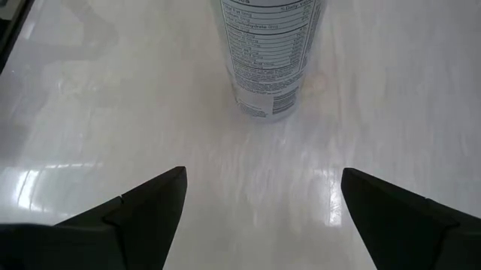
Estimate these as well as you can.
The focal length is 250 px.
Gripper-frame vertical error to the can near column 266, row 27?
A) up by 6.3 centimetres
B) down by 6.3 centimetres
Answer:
A)
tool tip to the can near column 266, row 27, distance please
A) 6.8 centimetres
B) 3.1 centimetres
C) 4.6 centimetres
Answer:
A)
